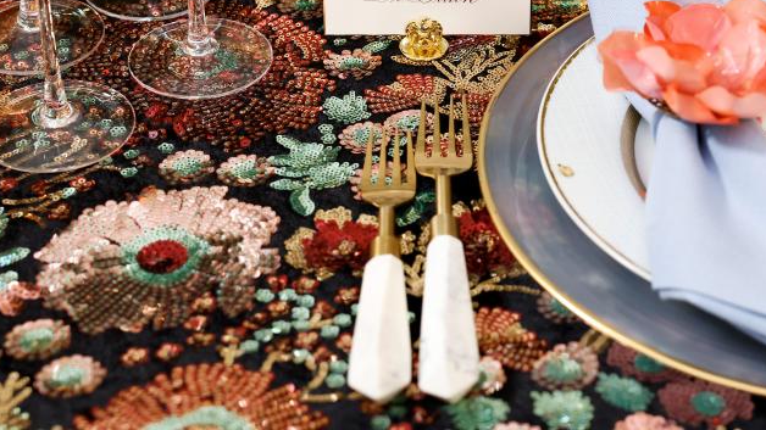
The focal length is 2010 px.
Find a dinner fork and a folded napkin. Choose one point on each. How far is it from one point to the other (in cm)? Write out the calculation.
Dinner fork: at (447, 266), depth ≈ 95.2 cm
Folded napkin: at (731, 176), depth ≈ 95.5 cm
Difference across the image ≈ 14.1 cm
Depth difference = 95.5 - 95.2 = 0.3 cm
Total distance = √(difference across the image² + depth difference²) = √(14.1² + 0.3²) = 14.1 cm
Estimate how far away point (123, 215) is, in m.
1.028
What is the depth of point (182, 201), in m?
1.040
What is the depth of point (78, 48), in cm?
115.8
